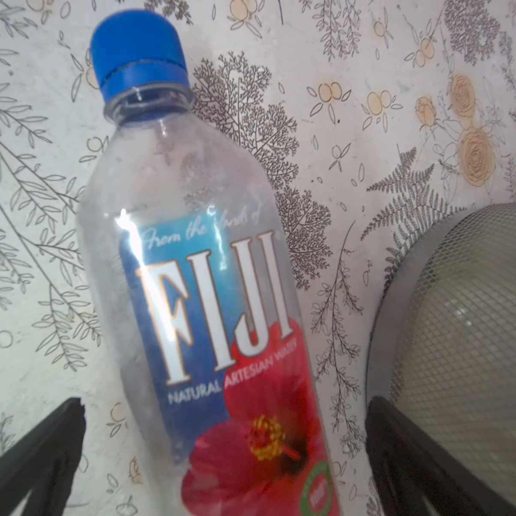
lens-to-blue-capped bottle near (185, 246) distance: 73 millimetres
Up/down to aim the jaws at the blue-capped bottle near (185, 246) (camera frame): Up
the blue-capped bottle near (185, 246) left/right of gripper: Left
